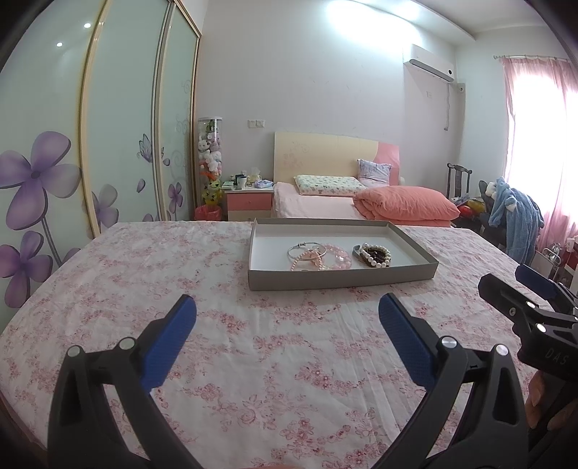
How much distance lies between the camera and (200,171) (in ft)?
6.824

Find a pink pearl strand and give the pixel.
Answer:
(307,261)

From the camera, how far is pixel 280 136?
2167mm

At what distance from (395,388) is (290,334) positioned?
13.4 centimetres

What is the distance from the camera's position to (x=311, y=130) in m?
2.229

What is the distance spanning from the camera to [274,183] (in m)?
2.314

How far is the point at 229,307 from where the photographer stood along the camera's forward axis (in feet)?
0.897

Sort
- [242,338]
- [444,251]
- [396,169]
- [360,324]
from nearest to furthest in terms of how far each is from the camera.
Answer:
[242,338], [360,324], [444,251], [396,169]

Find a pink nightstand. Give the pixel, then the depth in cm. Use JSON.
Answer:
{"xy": [249, 201], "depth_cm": 210.5}

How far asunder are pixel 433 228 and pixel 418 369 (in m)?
0.670

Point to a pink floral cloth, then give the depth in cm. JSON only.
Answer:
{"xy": [162, 267], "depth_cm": 34.3}

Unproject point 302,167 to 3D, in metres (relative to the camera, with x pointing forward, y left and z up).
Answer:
(2.303, -0.150, 0.728)

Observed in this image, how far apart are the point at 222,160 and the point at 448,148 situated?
308.0 cm

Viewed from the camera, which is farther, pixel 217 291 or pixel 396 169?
pixel 396 169

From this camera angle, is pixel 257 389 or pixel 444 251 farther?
pixel 444 251

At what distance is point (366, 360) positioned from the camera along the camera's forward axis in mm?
202

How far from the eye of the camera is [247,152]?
7.384ft

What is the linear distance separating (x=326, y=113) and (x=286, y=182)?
905 mm

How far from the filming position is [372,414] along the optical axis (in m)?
0.141

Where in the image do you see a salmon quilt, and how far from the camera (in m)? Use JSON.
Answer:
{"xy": [404, 207], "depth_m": 1.275}

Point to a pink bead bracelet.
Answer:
(337, 254)

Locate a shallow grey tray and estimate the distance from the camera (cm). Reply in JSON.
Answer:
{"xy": [335, 279], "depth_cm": 31.3}

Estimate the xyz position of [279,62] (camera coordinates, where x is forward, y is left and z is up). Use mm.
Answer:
(1871, 91, 1885)
